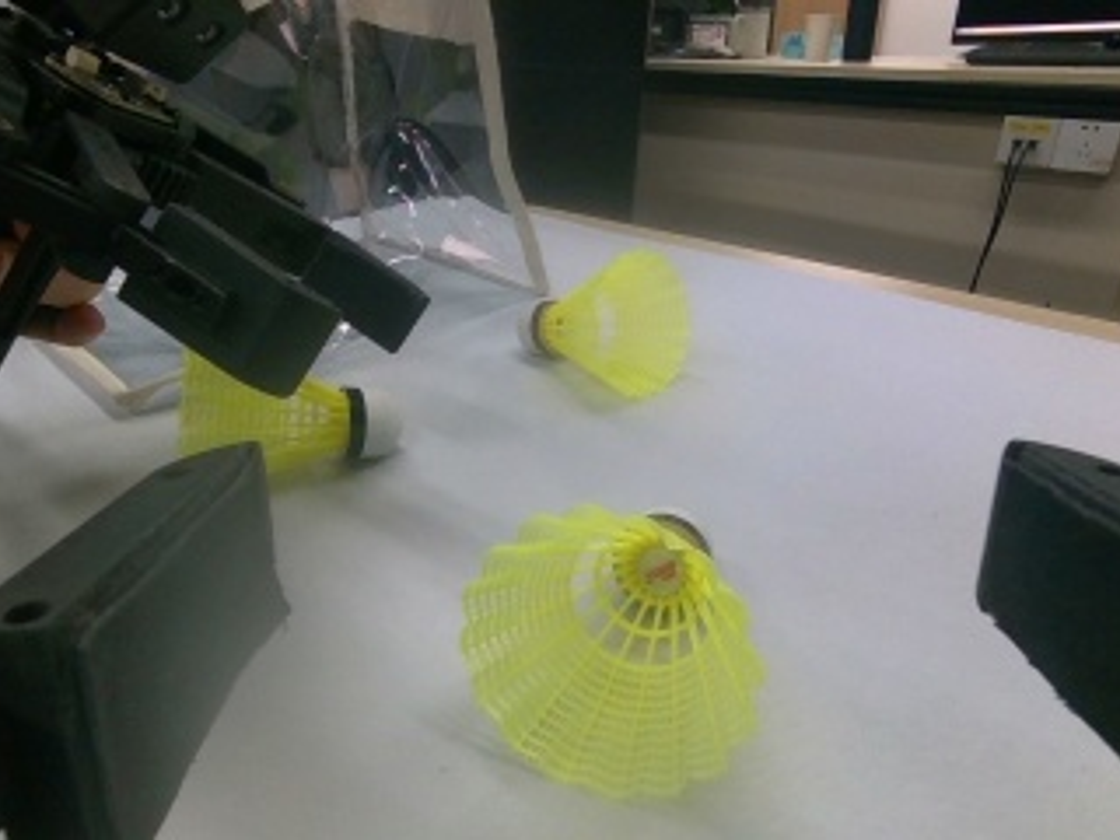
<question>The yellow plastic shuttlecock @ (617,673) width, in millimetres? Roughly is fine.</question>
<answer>roughly 62 millimetres</answer>
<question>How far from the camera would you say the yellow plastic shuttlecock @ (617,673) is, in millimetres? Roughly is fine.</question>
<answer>roughly 186 millimetres</answer>
